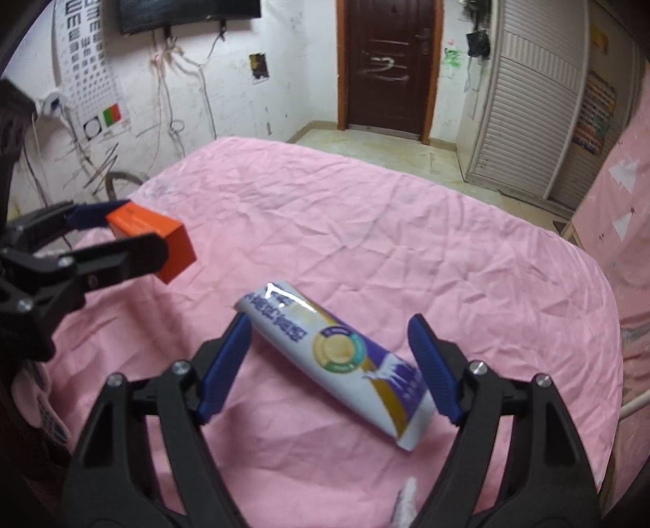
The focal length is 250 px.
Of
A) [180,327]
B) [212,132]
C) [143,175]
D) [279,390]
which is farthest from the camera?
[212,132]

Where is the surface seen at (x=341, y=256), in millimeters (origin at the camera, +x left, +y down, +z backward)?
(-9, 0, -179)

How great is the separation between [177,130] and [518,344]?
1.291m

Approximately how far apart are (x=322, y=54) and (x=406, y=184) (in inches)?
90.92

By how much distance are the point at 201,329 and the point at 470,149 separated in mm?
1938

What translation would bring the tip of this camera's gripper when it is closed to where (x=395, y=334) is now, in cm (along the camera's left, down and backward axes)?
(-3.8, 1.0, -0.9)

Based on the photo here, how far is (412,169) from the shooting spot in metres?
1.733

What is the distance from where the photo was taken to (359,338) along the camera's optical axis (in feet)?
0.402

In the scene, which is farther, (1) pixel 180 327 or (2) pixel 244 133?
(2) pixel 244 133

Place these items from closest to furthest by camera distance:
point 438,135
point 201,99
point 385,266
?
1. point 385,266
2. point 201,99
3. point 438,135

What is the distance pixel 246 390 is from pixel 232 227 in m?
0.137

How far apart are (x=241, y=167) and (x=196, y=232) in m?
0.109

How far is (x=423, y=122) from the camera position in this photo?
6.472ft

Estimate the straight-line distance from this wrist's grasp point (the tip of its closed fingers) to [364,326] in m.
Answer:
0.024

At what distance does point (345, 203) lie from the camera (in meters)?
0.219

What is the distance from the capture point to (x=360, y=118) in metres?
2.171

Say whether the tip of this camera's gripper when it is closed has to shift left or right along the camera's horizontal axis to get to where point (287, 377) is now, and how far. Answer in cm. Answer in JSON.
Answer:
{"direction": "left", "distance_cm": 2.3}

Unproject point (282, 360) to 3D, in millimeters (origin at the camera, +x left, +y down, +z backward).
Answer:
(25, 57, -127)

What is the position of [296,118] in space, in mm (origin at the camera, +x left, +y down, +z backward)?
(293, -1243, -2005)

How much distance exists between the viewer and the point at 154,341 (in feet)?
0.418

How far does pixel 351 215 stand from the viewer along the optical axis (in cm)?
20.8

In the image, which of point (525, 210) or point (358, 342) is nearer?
point (358, 342)

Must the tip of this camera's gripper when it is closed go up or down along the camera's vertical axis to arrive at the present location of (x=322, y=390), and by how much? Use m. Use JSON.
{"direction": "down", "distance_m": 0.032}

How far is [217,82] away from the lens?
3.274ft

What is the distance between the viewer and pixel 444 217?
0.206 m

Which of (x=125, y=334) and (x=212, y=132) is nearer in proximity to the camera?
(x=125, y=334)

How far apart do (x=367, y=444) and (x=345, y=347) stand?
5.2 centimetres
